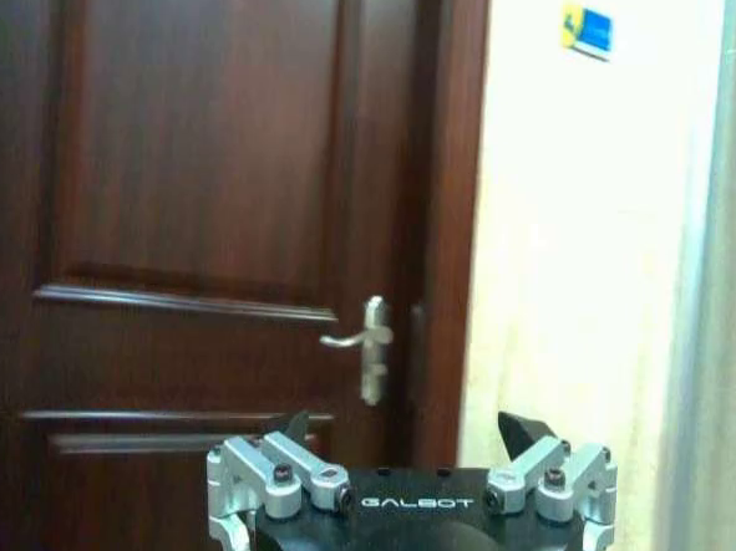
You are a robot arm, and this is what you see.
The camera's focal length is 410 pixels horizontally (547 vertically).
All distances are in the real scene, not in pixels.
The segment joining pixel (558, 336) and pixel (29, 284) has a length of 85.1 centimeters.
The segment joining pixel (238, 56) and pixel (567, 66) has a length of 58.3 centimeters.
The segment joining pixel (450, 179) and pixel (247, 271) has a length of 35.2 centimeters.
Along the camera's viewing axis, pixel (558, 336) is 73.8 centimeters out.
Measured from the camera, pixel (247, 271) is 68.2 centimeters away.
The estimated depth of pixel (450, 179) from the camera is 65.6 centimeters.
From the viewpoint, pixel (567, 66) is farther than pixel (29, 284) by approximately 14.0 centimeters.
